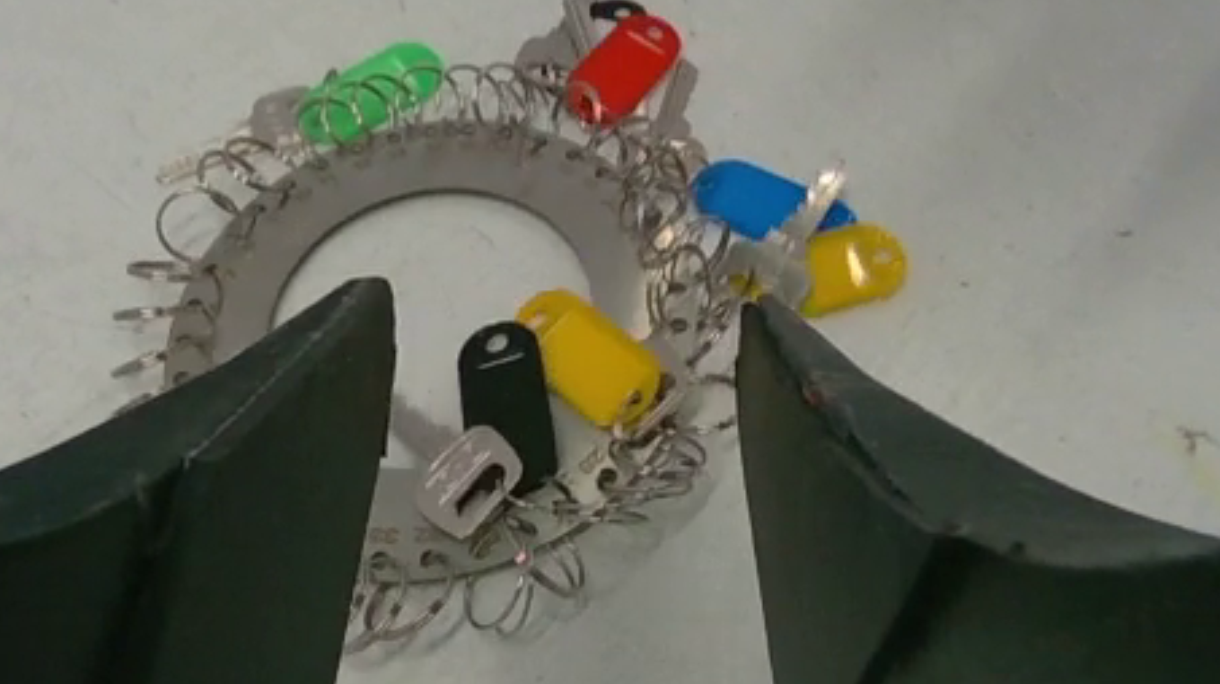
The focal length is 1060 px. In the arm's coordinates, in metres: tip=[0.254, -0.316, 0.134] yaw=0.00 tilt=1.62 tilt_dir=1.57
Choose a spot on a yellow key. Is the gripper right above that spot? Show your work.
Yellow key: at (604, 372)
Spot straight below the gripper: (587, 610)
Offset right in the picture ≈ 0.003 m
Offset up in the picture ≈ 0.053 m
Picture right, in the arm's axes = (cos(yaw), sin(yaw)) = (cos(0.00), sin(0.00)) = (1.000, 0.000)
Picture up, in the arm's axes = (-sin(yaw), cos(yaw)) = (0.000, 1.000)
Move = offset right × picture right + offset up × picture up = 0.003 × (1.000, 0.000) + 0.053 × (0.000, 1.000) = (0.003, 0.053) m
New position = tip + move = (0.254, -0.316) + (0.003, 0.053) = (0.257, -0.263) m
Distance to move = √(0.003² + 0.053²) = 0.053 m
Lined up (within 0.02 m)? 0.053 ≥ 0.02, so no
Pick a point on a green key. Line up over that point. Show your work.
Green key: at (399, 76)
Spot straight below the gripper: (587, 610)
Offset right in the picture ≈ -0.063 m
Offset up in the picture ≈ 0.162 m
Picture right, in the arm's axes = (cos(yaw), sin(yaw)) = (cos(0.00), sin(0.00)) = (1.000, 0.000)
Picture up, in the arm's axes = (-sin(yaw), cos(yaw)) = (0.000, 1.000)
Move = offset right × picture right + offset up × picture up = -0.063 × (1.000, 0.000) + 0.162 × (0.000, 1.000) = (-0.063, 0.162) m
New position = tip + move = (0.254, -0.316) + (-0.063, 0.162) = (0.191, -0.154) m
Distance to move = √((-0.063)² + 0.162²) = 0.174 m
Lined up before moving (within 0.02 m)? 0.174 ≥ 0.02, so no
